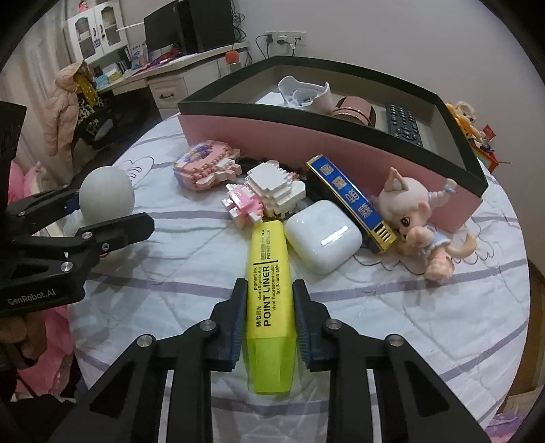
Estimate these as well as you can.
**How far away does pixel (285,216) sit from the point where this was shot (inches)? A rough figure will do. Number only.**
6

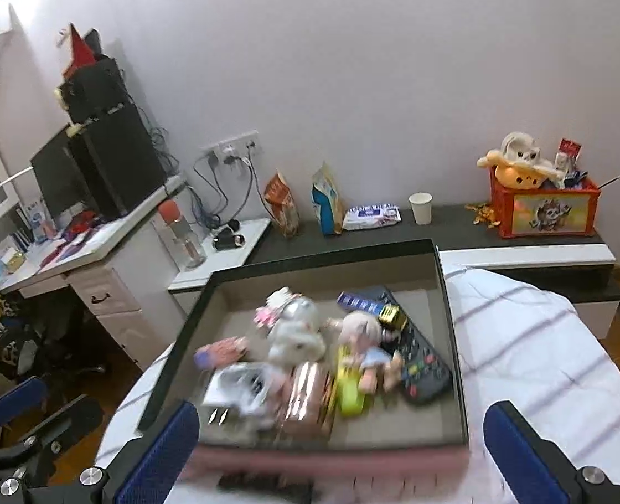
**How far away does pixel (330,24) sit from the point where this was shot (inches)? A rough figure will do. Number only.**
35

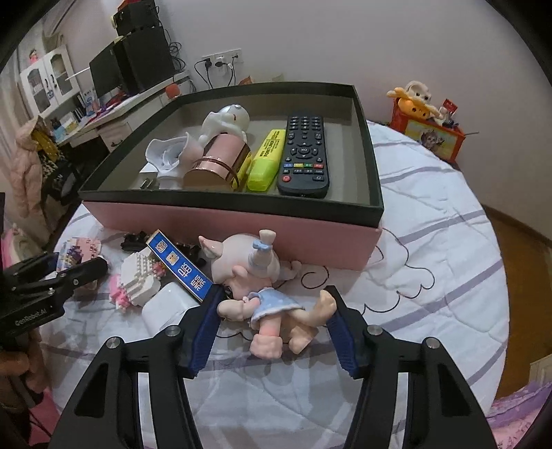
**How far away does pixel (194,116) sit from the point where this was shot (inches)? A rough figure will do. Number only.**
12

